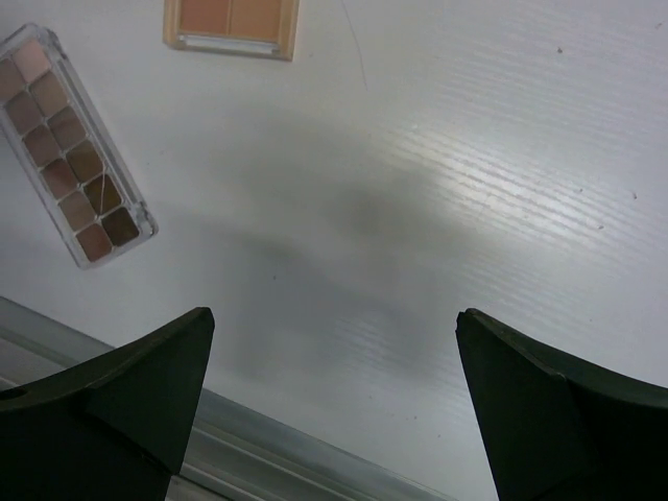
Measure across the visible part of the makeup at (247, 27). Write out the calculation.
Physical size ~ 7.1 cm
Endpoints: (163, 22), (296, 30)
Size in pixels = sqrt((296 - 163)**2 + (30 - 22)**2) = 133 px
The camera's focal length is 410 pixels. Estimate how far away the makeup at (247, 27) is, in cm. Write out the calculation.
Distance = focal length * physical size / size in pixels = 410 * 7.1 / 133 = 21.9 cm
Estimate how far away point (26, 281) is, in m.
0.257
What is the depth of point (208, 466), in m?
0.258
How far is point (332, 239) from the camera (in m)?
0.219
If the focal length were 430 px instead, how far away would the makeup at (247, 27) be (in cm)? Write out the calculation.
Distance = focal length * physical size / size in pixels = 430 * 7.1 / 133 = 23.0 cm
